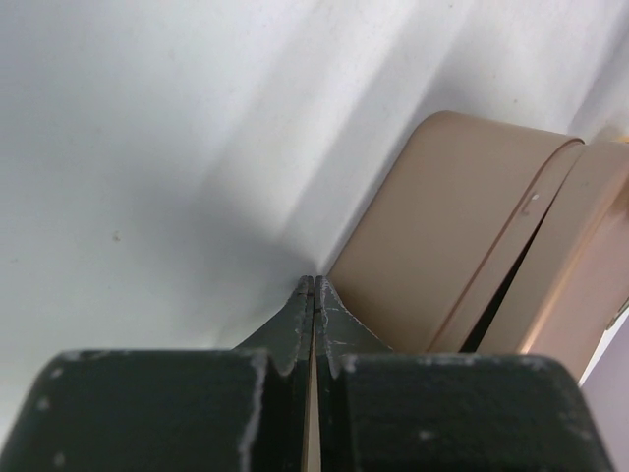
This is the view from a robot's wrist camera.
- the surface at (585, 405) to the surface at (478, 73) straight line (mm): 162
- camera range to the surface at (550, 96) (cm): 20.7
